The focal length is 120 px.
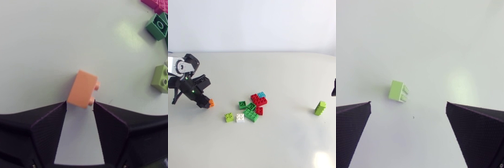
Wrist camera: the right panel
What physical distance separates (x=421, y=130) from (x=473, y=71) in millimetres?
174

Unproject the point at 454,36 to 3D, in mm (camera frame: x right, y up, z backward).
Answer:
(89, 117, -285)

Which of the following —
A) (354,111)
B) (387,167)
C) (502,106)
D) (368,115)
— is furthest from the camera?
(502,106)

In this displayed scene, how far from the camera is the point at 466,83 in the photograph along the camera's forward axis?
26.1 cm

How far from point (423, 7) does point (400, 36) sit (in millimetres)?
119

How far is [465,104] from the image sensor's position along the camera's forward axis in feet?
0.829

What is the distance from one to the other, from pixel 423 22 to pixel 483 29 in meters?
0.168

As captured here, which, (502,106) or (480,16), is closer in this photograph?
(502,106)

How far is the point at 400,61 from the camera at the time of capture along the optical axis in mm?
274

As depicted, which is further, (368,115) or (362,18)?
(362,18)

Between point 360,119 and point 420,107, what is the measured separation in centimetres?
16.6

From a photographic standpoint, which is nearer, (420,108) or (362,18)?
(420,108)

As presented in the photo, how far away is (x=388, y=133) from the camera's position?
0.243 m

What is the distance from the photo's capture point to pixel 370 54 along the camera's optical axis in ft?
0.916

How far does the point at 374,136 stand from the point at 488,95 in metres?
0.270

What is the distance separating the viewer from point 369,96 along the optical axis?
25.9cm

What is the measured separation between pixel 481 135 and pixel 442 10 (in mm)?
337

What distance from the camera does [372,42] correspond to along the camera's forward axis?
287 millimetres

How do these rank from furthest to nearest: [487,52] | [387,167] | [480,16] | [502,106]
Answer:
[480,16] → [487,52] → [502,106] → [387,167]

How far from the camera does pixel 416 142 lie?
0.785 ft

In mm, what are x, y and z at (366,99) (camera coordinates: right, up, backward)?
(-119, -37, -258)

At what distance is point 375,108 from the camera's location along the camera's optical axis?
25.4 cm

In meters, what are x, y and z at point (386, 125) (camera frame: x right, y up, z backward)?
(-0.070, -0.090, -0.246)
